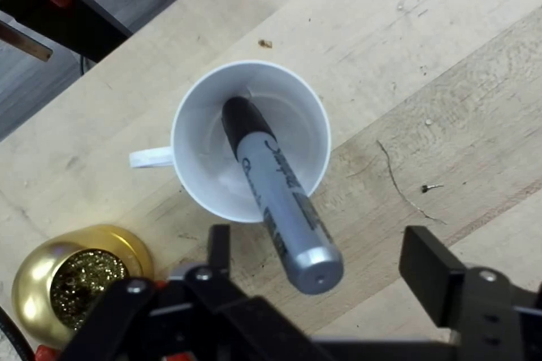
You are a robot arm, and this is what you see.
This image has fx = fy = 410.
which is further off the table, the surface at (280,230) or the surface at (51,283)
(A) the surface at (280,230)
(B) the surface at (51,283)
A
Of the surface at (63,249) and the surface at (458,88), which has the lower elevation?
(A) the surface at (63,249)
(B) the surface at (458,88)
B
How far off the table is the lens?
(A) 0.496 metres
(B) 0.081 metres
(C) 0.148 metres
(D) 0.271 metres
D
